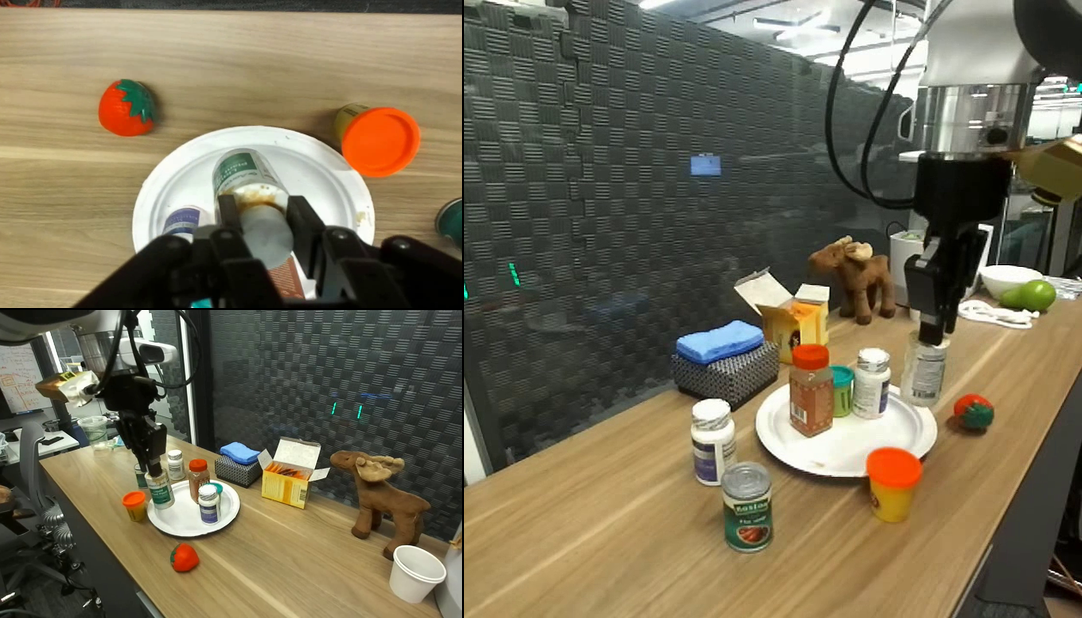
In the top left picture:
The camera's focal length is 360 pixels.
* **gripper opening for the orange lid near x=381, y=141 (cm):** 5.4
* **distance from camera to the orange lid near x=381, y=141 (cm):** 25.6
